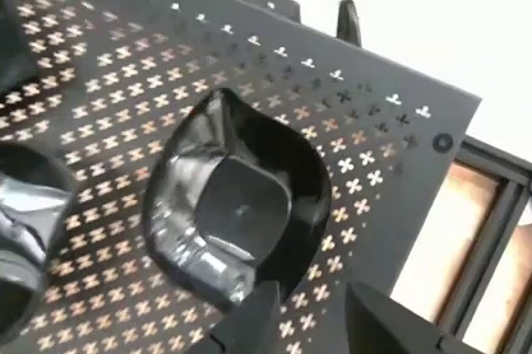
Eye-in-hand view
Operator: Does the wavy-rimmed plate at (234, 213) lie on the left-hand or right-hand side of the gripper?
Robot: left
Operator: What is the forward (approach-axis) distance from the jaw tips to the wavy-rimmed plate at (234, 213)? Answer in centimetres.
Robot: about 9.1 centimetres
